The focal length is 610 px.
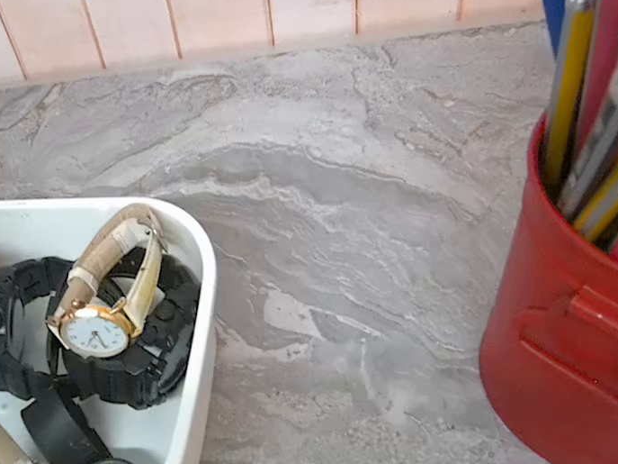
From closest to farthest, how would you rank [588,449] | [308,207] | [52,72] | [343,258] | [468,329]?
[588,449] < [468,329] < [343,258] < [308,207] < [52,72]

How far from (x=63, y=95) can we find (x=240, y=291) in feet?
0.884

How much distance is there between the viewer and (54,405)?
0.259 meters

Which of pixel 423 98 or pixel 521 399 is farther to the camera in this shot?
pixel 423 98

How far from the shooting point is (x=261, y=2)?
1.553ft

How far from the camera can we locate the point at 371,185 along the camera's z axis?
1.244 feet

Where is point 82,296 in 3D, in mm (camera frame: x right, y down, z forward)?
(-105, 28, 261)

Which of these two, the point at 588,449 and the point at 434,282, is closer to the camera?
the point at 588,449

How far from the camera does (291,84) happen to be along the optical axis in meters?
0.454

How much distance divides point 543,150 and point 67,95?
15.48 inches

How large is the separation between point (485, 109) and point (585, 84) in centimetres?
22.6

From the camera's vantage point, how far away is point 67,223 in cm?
30.3

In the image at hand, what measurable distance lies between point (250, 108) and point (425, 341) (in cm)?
21.2

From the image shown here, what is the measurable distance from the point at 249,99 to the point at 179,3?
9.9cm

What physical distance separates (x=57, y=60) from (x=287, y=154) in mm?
248

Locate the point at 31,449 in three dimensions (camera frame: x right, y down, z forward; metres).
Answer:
(-0.142, 0.103, 0.278)

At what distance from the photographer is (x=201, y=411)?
0.237 m

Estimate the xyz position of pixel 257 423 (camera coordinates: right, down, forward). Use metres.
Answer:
(-0.026, 0.086, 0.285)

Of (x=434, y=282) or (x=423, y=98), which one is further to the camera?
(x=423, y=98)

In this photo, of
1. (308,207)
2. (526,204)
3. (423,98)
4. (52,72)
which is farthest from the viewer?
(52,72)

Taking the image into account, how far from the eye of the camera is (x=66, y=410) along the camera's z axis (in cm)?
25.9

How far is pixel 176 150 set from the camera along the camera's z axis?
424mm

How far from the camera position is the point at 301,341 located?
31.2 centimetres
